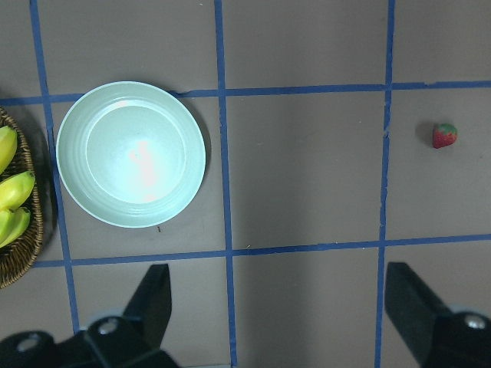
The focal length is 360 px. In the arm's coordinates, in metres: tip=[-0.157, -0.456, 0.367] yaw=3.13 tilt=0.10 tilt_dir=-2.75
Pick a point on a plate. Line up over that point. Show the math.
Plate: at (130, 146)
Spot straight below the gripper: (242, 167)
Offset right in the picture ≈ -0.154 m
Offset up in the picture ≈ 0.034 m
Picture right, in the arm's axes = (cos(yaw), sin(yaw)) = (cos(3.13), sin(3.13)) = (-1.000, 0.012)
Picture up, in the arm's axes = (-sin(yaw), cos(yaw)) = (-0.012, -1.000)
Move = offset right × picture right + offset up × picture up = -0.154 × (-1.000, 0.012) + 0.034 × (-0.012, -1.000) = (0.154, -0.036) m
Target = tip + move = (-0.157, -0.456) + (0.154, -0.036) = (-0.003, -0.492) m
Distance to move = √(0.154² + (-0.036)²) = 0.158 m
Lined up already (within 0.02 m)? 0.158 ≥ 0.02, so no
